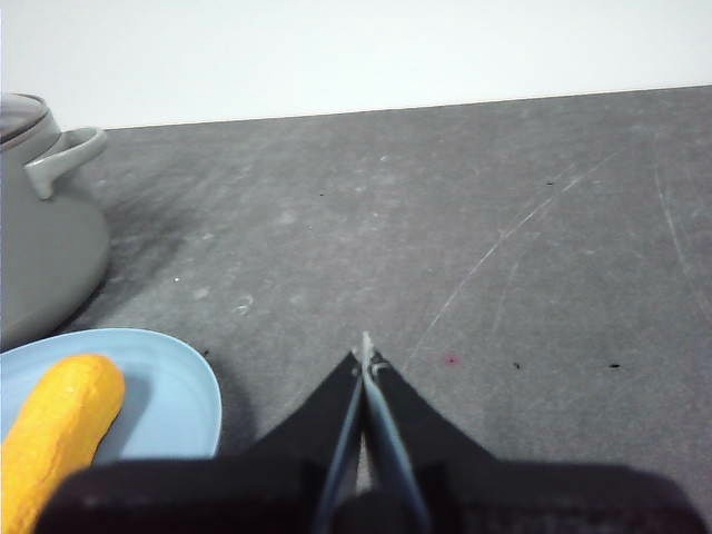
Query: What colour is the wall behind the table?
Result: White
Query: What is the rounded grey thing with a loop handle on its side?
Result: It looks like a grey pot with a lid.
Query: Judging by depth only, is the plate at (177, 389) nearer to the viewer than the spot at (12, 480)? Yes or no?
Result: no
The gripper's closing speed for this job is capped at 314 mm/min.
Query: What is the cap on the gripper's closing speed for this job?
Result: 314 mm/min
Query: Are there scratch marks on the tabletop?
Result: Yes, there are pale scratch lines on the tabletop.
